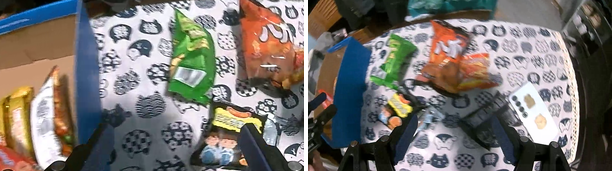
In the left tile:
I need to know which is nearer the camera, the green snack bag at column 193, row 54 or the yellow-and-black snack pack at column 229, row 135. Reply in plain English. Answer: That would be the yellow-and-black snack pack.
Which is nearer to the camera, would you say: the large orange bag at column 268, row 44 or the white-and-red pack at column 50, row 119? Reply in plain English. Answer: That's the white-and-red pack.
What does the green snack bag at column 193, row 54 measure across (mm)? A rough figure will do. Reply in plain English. Answer: Looks like 60 millimeters.
Give the depth of the cardboard box at column 14, row 47 relative to the camera. Use mm. A rough figure will do. Reply in plain English. Answer: Its depth is about 239 millimeters.
